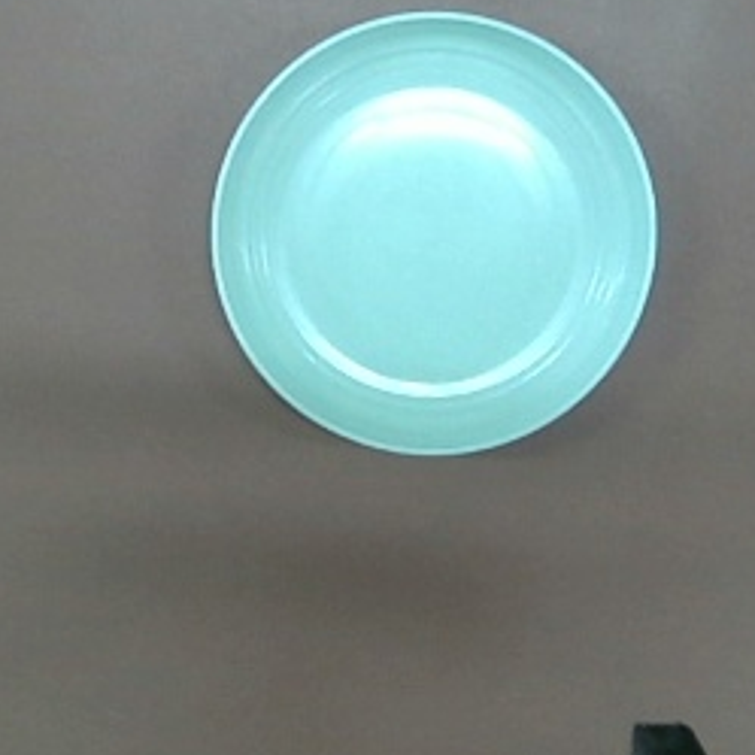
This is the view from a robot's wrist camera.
**Question:** So how far away from us is the green plate seen at (435,198) in this picture? Report lengths in millimetres.
**Answer:** 539

**Question:** For my lab report, what is the width of the green plate seen at (435,198)? Report lengths in millimetres.
**Answer:** 196

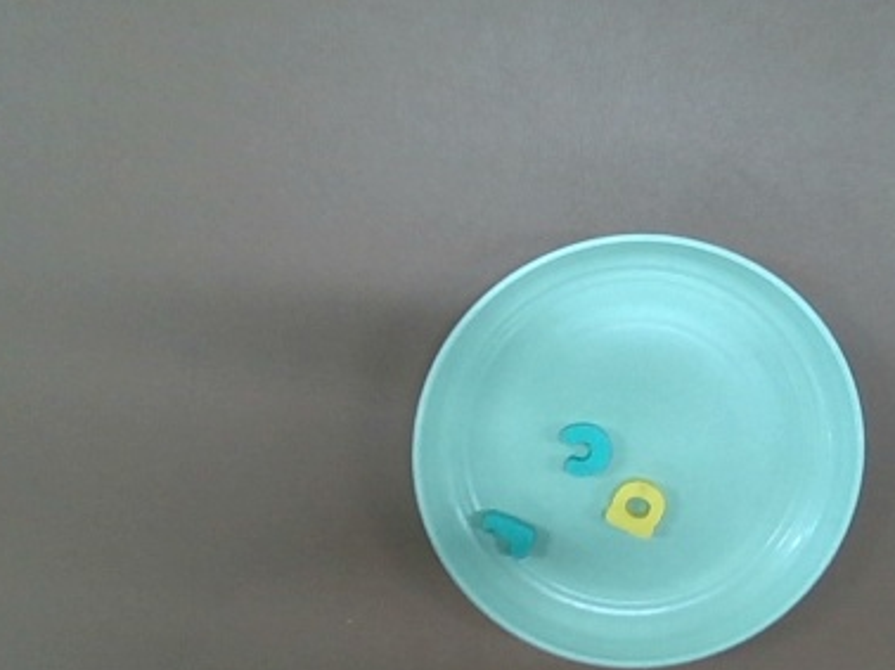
**Question:** So how far away from us is the green plate seen at (661,342) in this picture? Report lengths in millimetres.
**Answer:** 408

